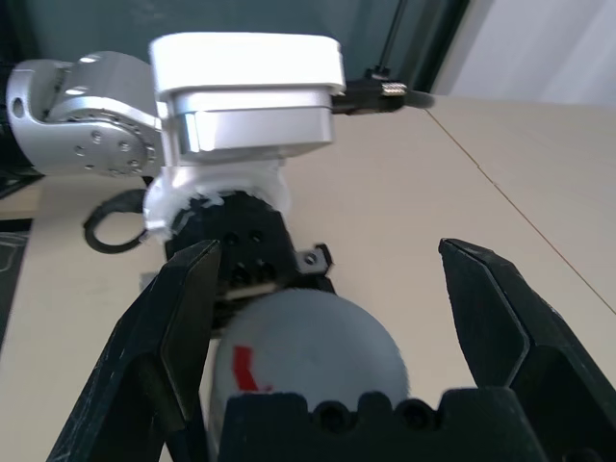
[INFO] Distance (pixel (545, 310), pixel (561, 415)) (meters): 0.02
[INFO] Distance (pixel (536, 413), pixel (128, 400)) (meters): 0.08
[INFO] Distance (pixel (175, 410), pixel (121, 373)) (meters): 0.02
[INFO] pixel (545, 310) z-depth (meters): 0.08
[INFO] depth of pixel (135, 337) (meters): 0.08
